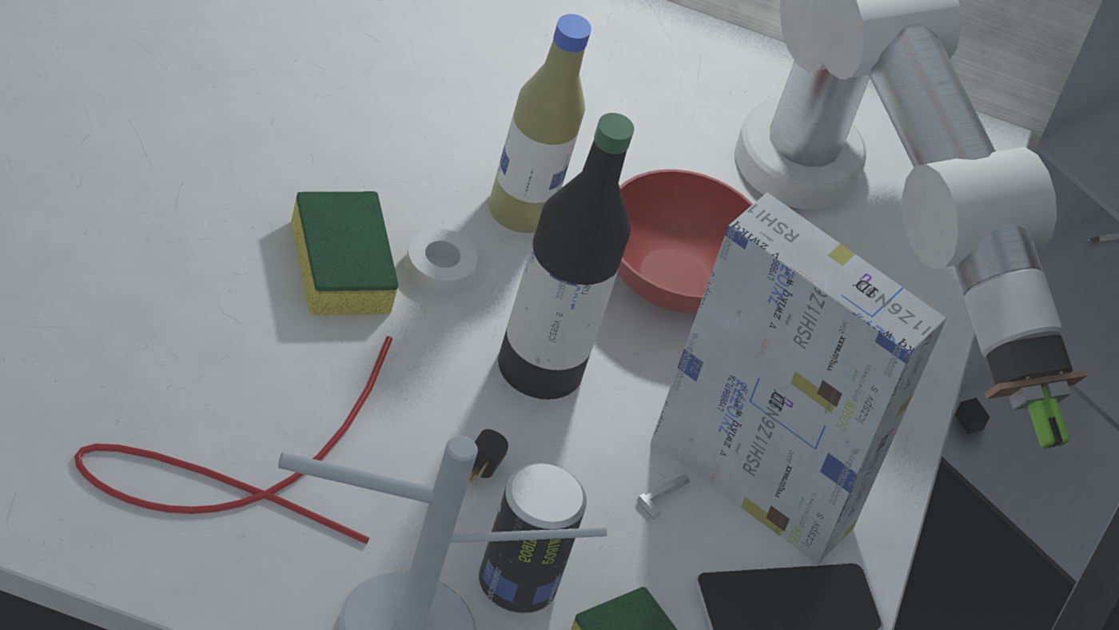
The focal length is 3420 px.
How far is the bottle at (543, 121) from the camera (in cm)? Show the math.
Actual size ≈ 5.9 cm
Edges: (513, 113), (578, 132)
Size in pixels = sqrt((578 - 513)^2 + (132 - 113)^2) = 68 px
Distance from the camera = focal length * actual size / size in pixels = 3420 * 5.9 / 68 = 296.7 cm
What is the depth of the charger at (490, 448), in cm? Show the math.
Actual size ≈ 4.0 cm
Edges: (486, 477), (493, 430)
Size in pixels = sqrt((493 - 486)^2 + (477 - 430)^2) = 48 px
Distance from the camera = focal length * actual size / size in pixels = 3420 * 4.0 / 48 = 285.0 cm
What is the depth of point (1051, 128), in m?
3.853
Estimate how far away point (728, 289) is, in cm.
278.2
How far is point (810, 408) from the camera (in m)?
2.796
